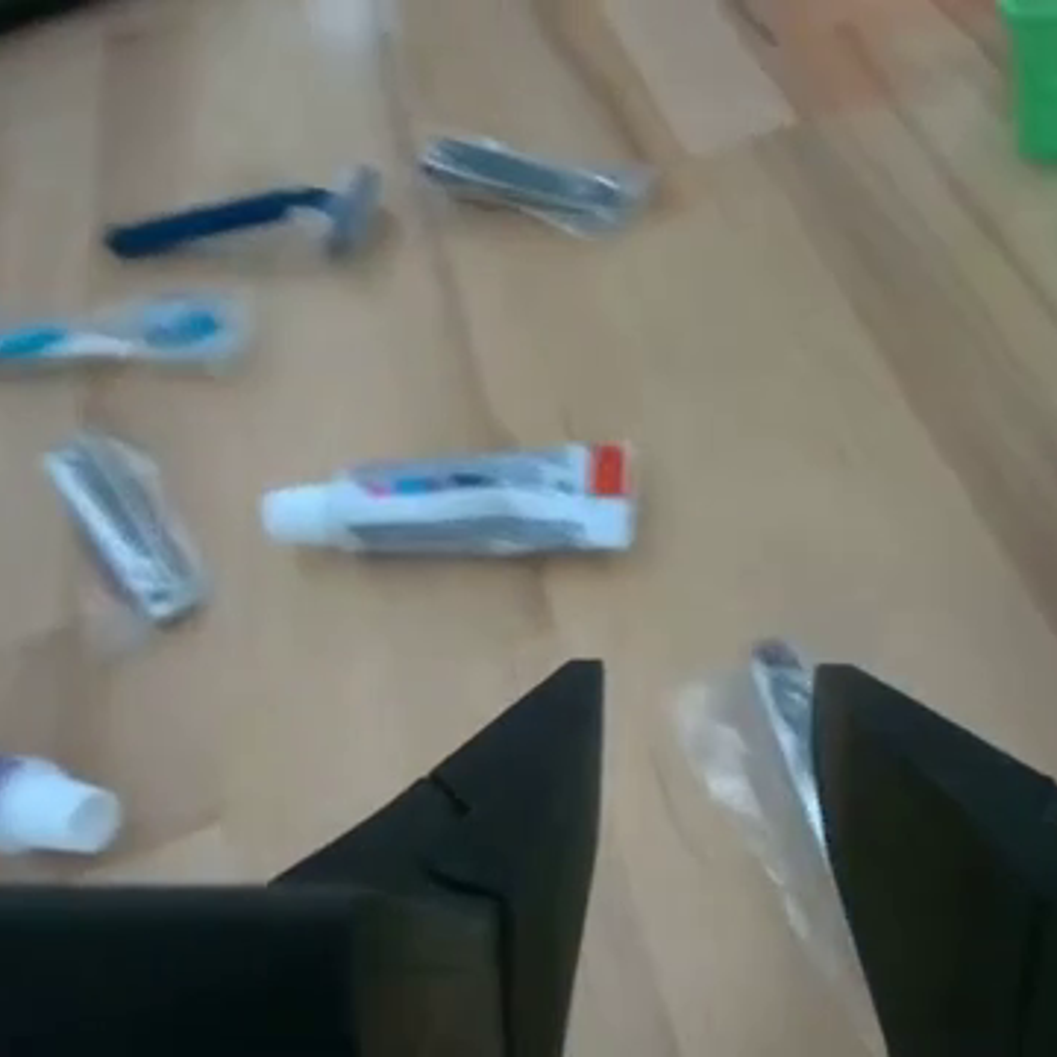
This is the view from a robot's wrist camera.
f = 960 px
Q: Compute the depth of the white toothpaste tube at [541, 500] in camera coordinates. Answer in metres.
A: Around 0.249 metres.
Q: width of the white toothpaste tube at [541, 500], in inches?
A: Around 1.0 inches.
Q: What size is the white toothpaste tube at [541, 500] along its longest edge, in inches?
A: Around 4.0 inches.
